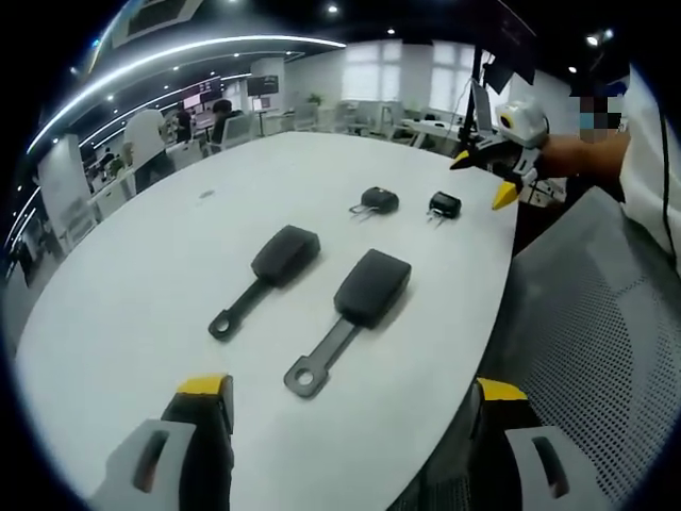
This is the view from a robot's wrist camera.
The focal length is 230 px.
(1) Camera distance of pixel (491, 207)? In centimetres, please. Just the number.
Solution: 40.8
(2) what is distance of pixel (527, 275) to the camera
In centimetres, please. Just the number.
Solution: 24.0
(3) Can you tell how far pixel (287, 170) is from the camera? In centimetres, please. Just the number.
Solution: 49.7
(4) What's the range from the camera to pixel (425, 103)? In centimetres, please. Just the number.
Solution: 295.5
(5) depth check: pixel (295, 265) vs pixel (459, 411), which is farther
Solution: pixel (295, 265)
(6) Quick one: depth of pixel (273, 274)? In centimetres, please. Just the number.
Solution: 22.3
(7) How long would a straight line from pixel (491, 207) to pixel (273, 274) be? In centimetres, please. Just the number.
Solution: 45.1
